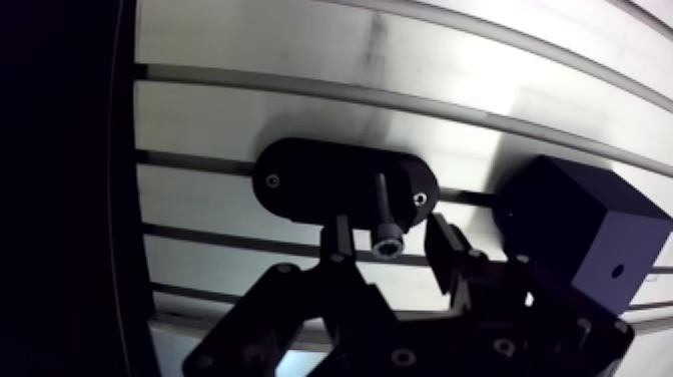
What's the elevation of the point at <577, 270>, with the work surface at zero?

7.0 cm.

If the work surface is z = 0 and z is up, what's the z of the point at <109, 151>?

2.0 cm.

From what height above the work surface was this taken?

19.4 cm.

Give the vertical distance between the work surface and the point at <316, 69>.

0.0 cm.

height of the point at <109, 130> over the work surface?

1.8 cm.

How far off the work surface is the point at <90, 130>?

2.3 cm.

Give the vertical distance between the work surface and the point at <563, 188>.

3.4 cm.

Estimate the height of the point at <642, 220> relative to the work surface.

7.0 cm.

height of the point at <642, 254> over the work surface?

7.1 cm.

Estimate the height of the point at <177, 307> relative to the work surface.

0.0 cm.

